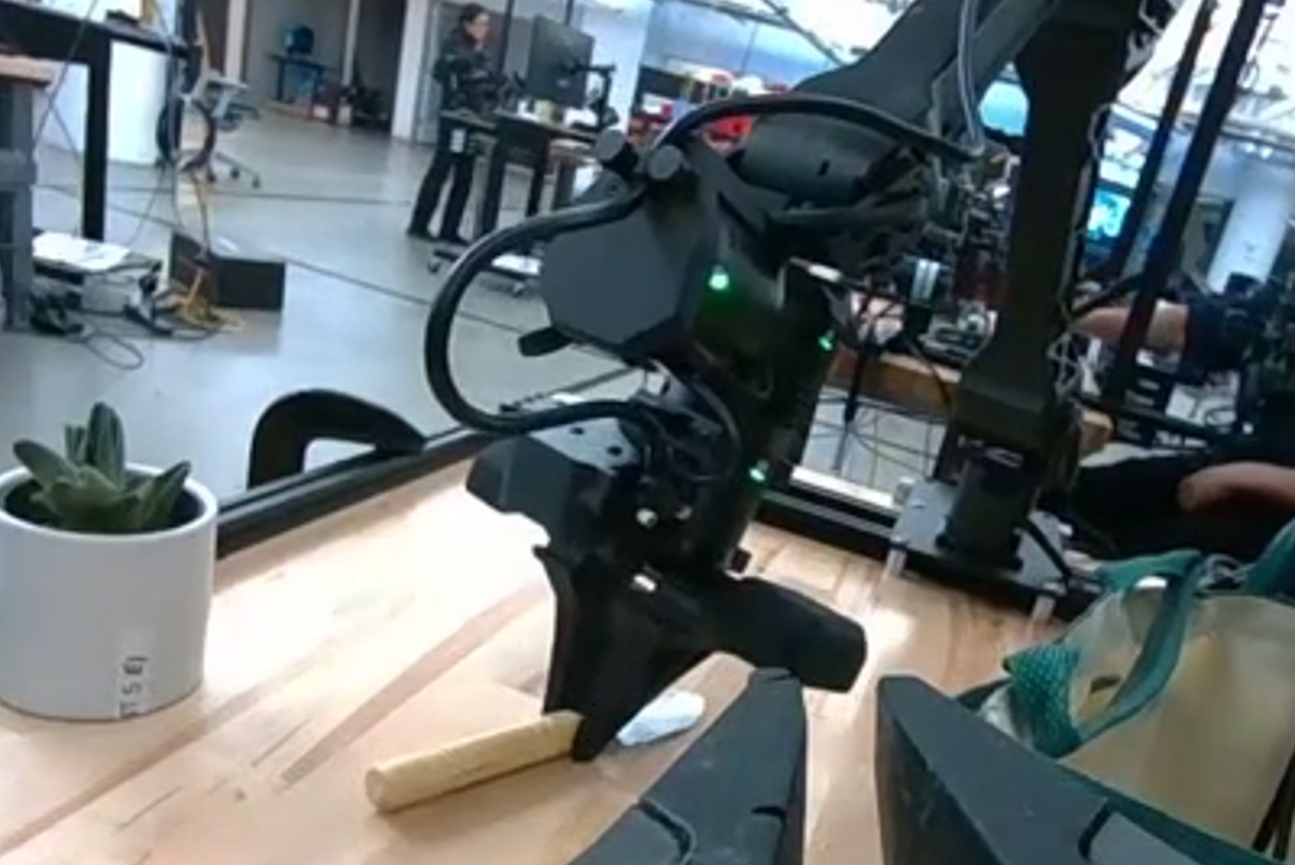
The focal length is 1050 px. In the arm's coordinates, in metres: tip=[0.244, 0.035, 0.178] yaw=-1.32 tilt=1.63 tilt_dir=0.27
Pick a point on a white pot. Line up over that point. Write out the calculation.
White pot: at (92, 597)
Where the gripper would land: below the picture
Offset right in the picture ≈ -0.226 m
Offset up in the picture ≈ 0.255 m
Picture right, in the arm's axes = (cos(yaw), sin(yaw)) = (cos(-1.32), sin(-1.32)) = (0.248, -0.969)
Picture up, in the arm's axes = (-sin(yaw), cos(yaw)) = (0.969, 0.248)
Move = offset right * picture right + offset up * picture up = -0.226 * (0.248, -0.969) + 0.255 * (0.969, 0.248) = (0.191, 0.282) m
Target = tip + move = (0.244, 0.035) + (0.191, 0.282) = (0.435, 0.317) m
Distance to move = sqrt(0.191^2 + 0.282^2) = 0.341 m
Lined up to begin with (within 0.02 m)? 0.341 >= 0.02, so no
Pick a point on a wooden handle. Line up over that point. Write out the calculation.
Wooden handle: at (422, 775)
Where the gripper would land: below the picture
Offset right in the picture ≈ -0.096 m
Offset up in the picture ≈ 0.246 m
Picture right, in the arm's axes = (cos(yaw), sin(yaw)) = (cos(-1.32), sin(-1.32)) = (0.248, -0.969)
Picture up, in the arm's axes = (-sin(yaw), cos(yaw)) = (0.969, 0.248)
Move = offset right * picture right + offset up * picture up = -0.096 * (0.248, -0.969) + 0.246 * (0.969, 0.248) = (0.215, 0.154) m
Target = tip + move = (0.244, 0.035) + (0.215, 0.154) = (0.459, 0.189) m
Distance to move = sqrt(0.215^2 + 0.154^2) = 0.264 m
Lined up to begin with (within 0.02 m)? 0.264 >= 0.02, so no
